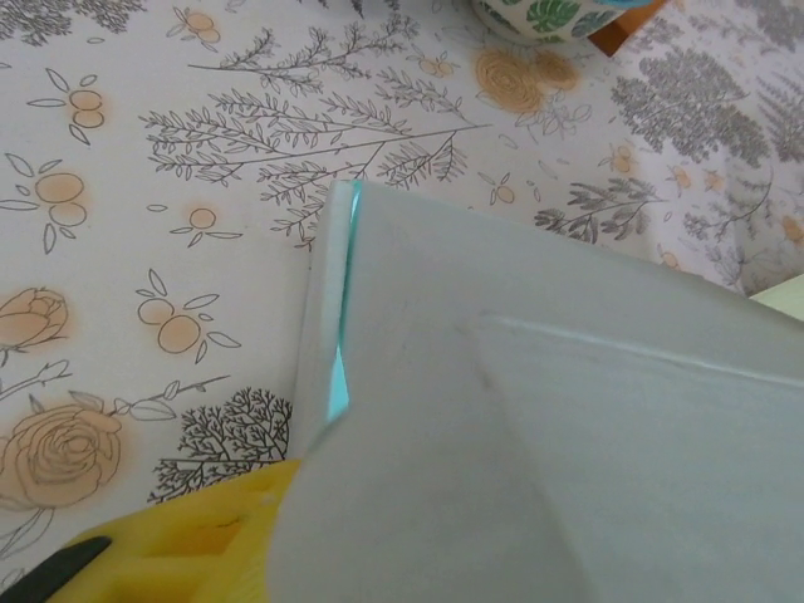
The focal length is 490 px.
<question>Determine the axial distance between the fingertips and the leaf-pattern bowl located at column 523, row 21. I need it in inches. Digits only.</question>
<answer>8.4</answer>
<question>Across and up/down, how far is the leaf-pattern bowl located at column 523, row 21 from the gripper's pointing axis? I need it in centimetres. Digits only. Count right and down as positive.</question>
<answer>+5.7, -9.2</answer>
